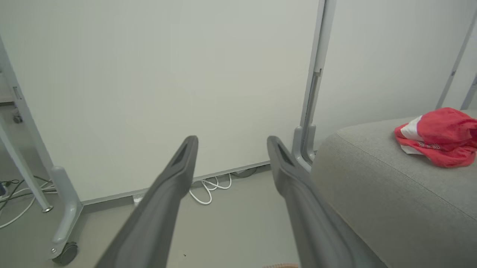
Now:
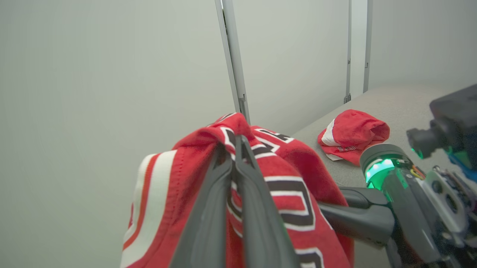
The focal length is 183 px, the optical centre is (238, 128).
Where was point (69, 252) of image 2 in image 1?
[137, 155]
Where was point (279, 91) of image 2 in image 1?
[359, 78]
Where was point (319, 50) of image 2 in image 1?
[421, 46]
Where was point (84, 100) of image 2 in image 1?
[185, 32]
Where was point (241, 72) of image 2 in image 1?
[326, 45]
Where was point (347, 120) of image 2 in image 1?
[440, 116]
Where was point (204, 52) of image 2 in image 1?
[297, 14]
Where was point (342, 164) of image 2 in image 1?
[417, 159]
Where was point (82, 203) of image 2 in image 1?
[158, 120]
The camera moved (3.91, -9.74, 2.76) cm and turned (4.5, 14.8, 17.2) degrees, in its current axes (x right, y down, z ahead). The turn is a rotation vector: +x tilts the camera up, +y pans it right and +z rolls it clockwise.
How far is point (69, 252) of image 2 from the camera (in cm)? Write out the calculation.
Match in image 1: (137, 155)
Lens distortion: too large to triangulate
Estimated depth ~ 52.0 cm
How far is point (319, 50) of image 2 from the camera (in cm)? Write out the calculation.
Match in image 1: (421, 46)
Lens distortion: too large to triangulate
Estimated depth ~ 110.5 cm
